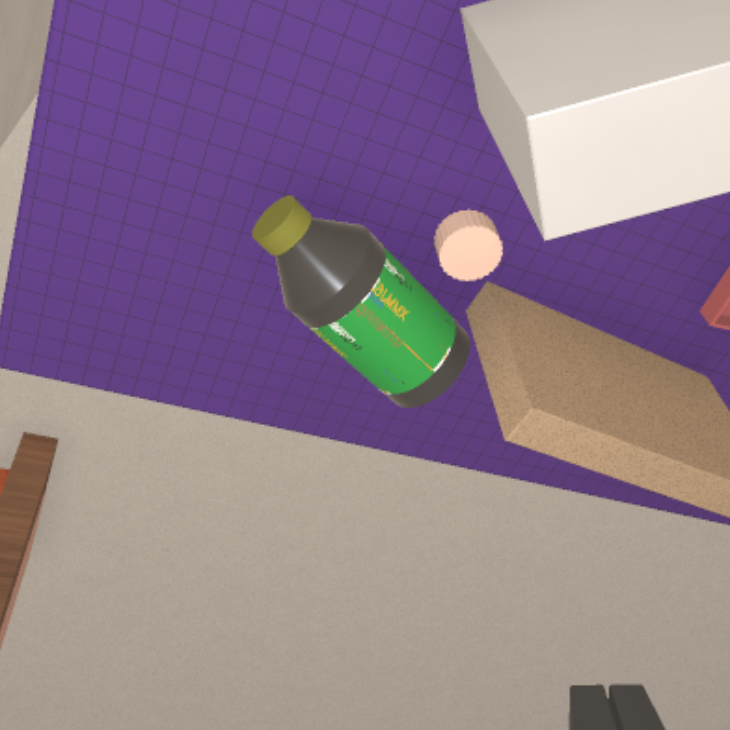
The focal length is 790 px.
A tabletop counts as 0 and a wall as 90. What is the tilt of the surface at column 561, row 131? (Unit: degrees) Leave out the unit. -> 0
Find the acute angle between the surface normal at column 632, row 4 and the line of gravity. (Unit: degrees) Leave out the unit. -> 90
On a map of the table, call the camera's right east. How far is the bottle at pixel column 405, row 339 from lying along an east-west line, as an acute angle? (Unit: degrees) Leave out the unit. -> 51
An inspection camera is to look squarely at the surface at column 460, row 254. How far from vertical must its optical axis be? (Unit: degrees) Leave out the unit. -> 0
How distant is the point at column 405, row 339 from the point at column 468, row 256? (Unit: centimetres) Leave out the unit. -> 6.3
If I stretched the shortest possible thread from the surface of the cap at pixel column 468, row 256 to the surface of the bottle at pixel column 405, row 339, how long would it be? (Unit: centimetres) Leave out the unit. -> 1.5
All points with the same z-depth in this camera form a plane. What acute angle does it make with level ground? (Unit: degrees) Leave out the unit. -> 40
